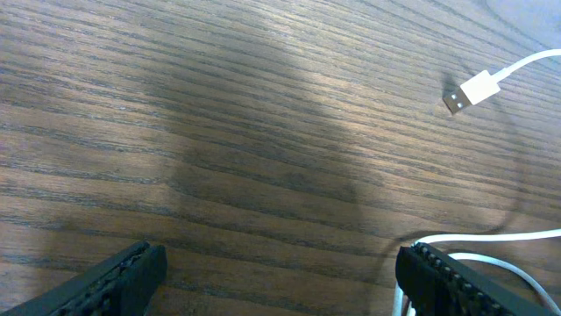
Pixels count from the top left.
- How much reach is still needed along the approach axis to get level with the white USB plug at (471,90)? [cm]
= 9.7
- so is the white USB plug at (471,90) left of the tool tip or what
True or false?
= False.
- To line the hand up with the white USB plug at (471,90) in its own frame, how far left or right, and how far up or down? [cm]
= 11.2 to the right, then 3.5 up
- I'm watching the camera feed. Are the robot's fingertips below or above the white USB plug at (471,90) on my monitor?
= Below.
